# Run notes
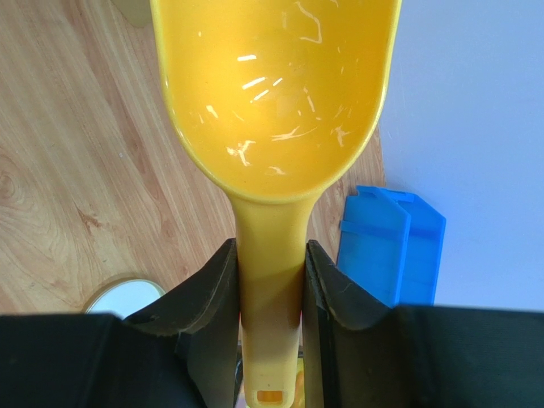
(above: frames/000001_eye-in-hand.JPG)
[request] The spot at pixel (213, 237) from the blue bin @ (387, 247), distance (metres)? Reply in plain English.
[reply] Just about 0.267 meters.
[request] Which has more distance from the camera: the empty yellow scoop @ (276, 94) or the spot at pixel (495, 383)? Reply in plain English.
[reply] The empty yellow scoop @ (276, 94) lies farther out.
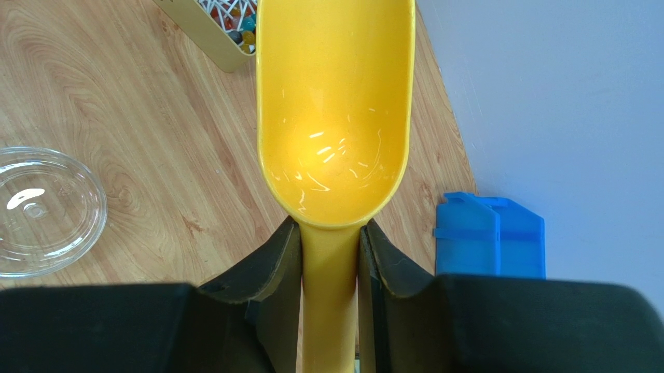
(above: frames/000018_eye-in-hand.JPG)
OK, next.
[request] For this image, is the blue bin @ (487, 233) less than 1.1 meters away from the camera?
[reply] yes
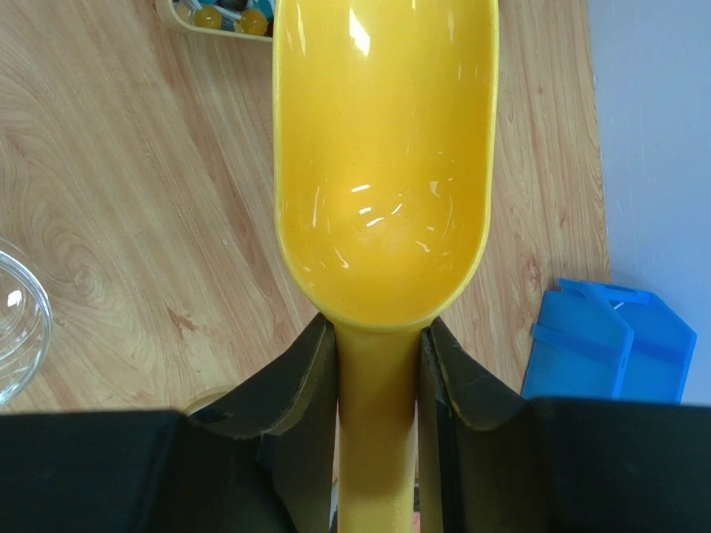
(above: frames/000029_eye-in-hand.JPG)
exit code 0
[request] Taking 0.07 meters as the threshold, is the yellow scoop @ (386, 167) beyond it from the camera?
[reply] yes
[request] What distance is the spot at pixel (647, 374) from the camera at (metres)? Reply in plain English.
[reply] The spot at pixel (647, 374) sits about 0.554 meters away.
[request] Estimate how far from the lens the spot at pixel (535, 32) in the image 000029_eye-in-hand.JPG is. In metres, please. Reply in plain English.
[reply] 0.458 meters.
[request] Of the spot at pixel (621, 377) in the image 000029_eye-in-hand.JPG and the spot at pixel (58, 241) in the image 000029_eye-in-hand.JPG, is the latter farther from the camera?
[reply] no
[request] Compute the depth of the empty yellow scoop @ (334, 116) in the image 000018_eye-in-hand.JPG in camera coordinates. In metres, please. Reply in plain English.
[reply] About 0.134 meters from the camera.
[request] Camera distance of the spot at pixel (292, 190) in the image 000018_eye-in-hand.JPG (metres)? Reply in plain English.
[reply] Somewhere near 0.130 meters.
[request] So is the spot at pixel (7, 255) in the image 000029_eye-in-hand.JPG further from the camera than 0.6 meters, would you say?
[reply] no
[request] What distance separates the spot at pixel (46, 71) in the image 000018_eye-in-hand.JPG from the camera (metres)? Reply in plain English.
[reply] The depth is 0.262 meters.
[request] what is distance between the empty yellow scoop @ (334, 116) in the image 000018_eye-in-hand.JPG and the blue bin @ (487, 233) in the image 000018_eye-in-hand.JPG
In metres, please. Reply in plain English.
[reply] I get 0.425 meters.
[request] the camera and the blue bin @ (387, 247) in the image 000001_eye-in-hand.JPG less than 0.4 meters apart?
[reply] no
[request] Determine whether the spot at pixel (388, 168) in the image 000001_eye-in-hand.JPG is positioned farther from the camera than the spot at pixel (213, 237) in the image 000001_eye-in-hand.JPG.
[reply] yes
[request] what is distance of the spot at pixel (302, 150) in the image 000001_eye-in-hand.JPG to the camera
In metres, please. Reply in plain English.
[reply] 0.104 meters.
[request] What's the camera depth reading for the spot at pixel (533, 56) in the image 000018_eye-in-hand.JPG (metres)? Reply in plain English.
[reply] I'd say 0.494 meters.
